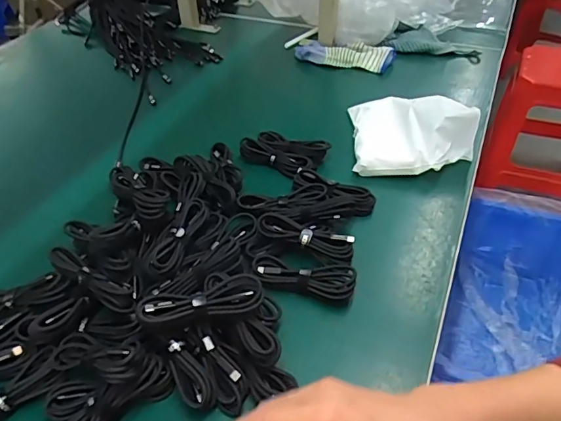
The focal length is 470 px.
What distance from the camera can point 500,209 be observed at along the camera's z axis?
140.4 cm

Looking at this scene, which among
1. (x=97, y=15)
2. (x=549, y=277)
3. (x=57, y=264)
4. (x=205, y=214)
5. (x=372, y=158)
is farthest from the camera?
(x=549, y=277)

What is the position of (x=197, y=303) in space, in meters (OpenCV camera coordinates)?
(-0.074, 0.083, 0.423)

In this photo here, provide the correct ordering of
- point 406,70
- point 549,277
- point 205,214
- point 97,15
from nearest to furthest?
point 205,214 → point 406,70 → point 97,15 → point 549,277

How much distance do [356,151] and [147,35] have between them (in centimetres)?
56.7

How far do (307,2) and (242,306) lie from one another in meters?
0.713

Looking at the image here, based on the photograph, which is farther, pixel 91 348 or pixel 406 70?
pixel 406 70

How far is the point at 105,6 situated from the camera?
105.5 cm

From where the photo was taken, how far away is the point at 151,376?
416 mm

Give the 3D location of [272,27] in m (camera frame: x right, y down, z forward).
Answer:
(-0.016, -0.396, 1.023)

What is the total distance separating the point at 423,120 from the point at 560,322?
98.9 centimetres

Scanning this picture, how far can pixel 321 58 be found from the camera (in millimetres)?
927

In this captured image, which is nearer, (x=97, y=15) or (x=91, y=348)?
(x=91, y=348)

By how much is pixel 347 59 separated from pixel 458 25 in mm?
355

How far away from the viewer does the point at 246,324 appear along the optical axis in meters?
0.433

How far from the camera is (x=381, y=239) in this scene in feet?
1.858

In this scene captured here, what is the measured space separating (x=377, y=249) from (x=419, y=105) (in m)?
0.256

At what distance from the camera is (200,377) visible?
0.412m

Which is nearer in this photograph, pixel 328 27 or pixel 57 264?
pixel 57 264

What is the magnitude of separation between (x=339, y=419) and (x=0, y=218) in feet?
1.836

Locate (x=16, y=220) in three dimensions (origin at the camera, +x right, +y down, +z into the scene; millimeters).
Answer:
(-360, 13, 642)

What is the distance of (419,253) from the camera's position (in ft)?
1.790

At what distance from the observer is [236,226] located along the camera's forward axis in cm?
56.5
